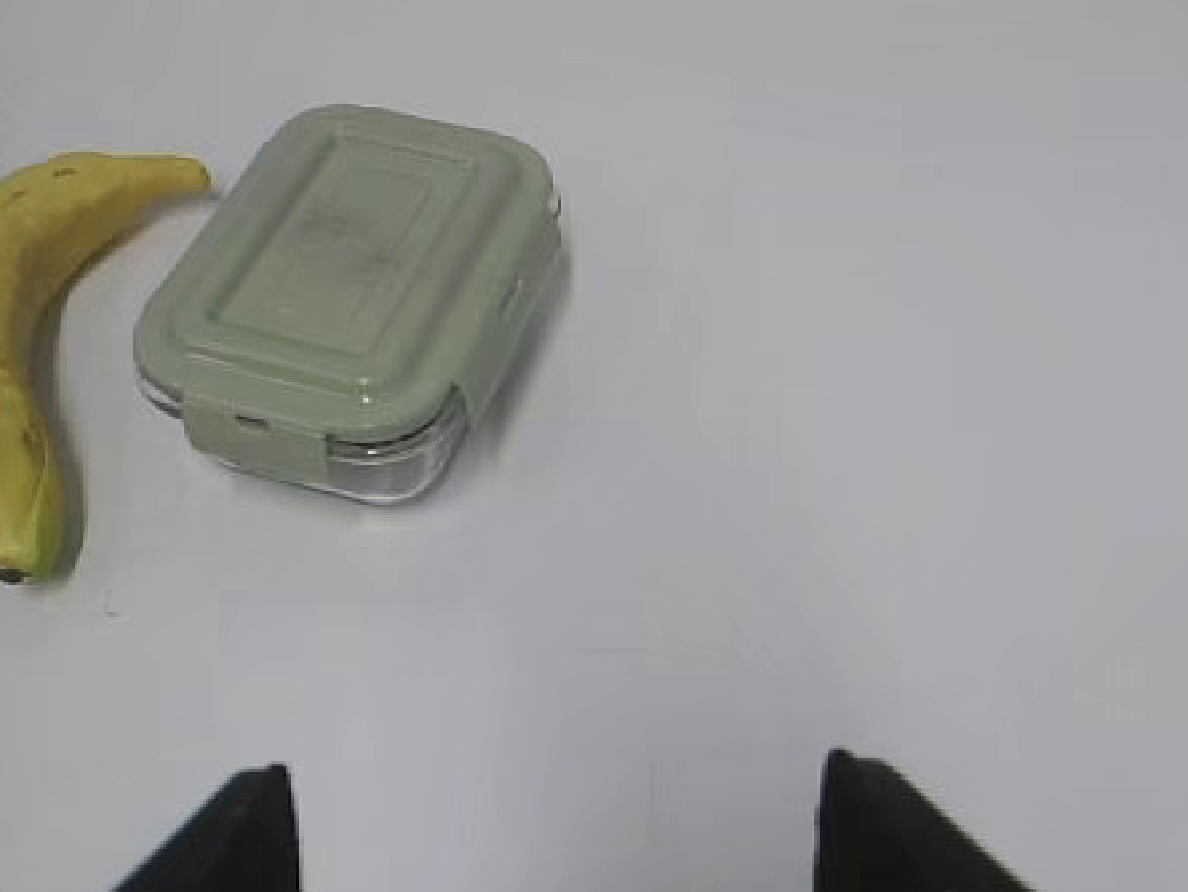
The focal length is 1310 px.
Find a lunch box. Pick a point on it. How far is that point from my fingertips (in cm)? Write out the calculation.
Where the fingertips would meet: pixel (554, 858), depth ≈ 12.1 cm
Lunch box: pixel (353, 295), depth ≈ 40.1 cm
Forward = object depth - fingertip depth = 40.1 - 12.1 = 28.0 cm
Right of the fingertips ≈ -6.4 cm
Down from the fingertips ≈ -11.4 cm
Straight-line distance = √(forward² + right² + down²) = √(28.0² + (-6.4)² + (-11.4)²) = 30.9 cm
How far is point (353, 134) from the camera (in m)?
0.45
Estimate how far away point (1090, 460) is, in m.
0.43
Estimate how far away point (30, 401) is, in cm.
42.0
